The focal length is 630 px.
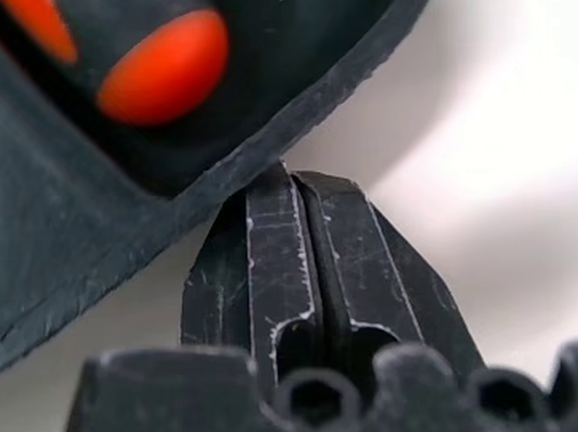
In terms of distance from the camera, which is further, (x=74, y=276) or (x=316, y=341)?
(x=74, y=276)

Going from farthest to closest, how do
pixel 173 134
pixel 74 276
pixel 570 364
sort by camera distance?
pixel 173 134 → pixel 74 276 → pixel 570 364

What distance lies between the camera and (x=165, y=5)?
0.306 feet

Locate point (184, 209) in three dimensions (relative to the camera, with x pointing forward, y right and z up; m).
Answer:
(0.082, -0.014, 0.001)

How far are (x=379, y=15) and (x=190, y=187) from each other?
0.127 ft

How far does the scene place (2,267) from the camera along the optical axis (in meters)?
0.089

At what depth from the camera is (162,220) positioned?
8.5 cm

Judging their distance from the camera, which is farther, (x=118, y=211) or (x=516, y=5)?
(x=516, y=5)

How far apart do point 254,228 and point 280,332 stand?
0.65 inches

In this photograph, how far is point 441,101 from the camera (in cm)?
12.1

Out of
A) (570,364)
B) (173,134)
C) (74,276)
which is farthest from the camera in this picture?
(173,134)

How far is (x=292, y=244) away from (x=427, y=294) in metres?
0.016

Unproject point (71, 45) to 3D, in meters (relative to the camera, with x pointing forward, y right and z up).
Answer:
(0.091, -0.033, 0.026)

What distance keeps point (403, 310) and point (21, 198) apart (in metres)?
0.059

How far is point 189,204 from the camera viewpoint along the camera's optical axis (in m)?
0.082

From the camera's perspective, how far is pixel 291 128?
82 mm

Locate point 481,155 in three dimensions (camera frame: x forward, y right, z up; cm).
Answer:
(12.0, 3.6, 1.2)

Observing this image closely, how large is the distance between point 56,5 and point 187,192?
0.036 m

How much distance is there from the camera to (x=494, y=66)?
12.4cm

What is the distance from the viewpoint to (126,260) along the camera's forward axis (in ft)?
0.281

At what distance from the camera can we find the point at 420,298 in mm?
69

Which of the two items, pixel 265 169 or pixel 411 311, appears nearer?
pixel 411 311
